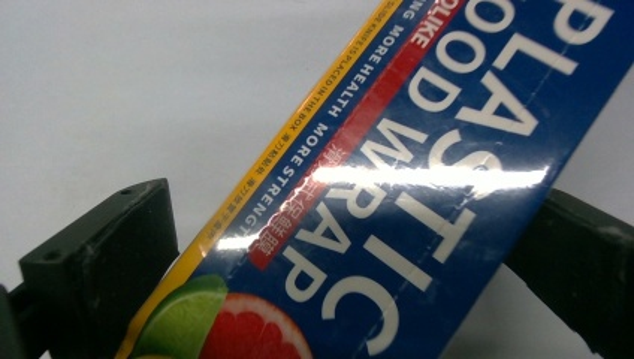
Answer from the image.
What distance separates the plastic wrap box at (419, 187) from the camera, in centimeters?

roughly 6.5 cm

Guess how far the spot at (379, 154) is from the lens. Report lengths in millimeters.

roughly 67 mm

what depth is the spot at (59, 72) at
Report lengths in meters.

roughly 0.149 m

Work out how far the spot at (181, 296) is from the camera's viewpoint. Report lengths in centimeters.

roughly 6.1 cm

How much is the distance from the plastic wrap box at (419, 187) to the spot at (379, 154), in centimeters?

roughly 1.0 cm

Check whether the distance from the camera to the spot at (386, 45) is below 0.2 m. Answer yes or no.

yes

